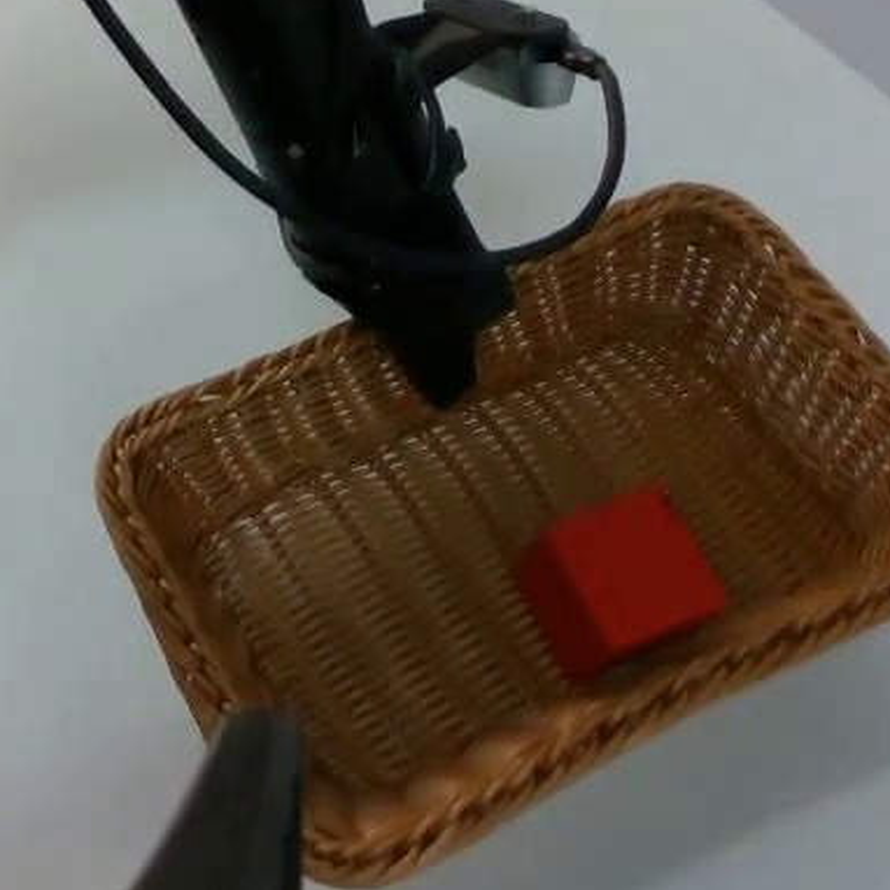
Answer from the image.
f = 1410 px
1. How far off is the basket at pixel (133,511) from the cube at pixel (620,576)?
approximately 6.8 inches
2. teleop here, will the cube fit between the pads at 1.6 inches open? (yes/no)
no
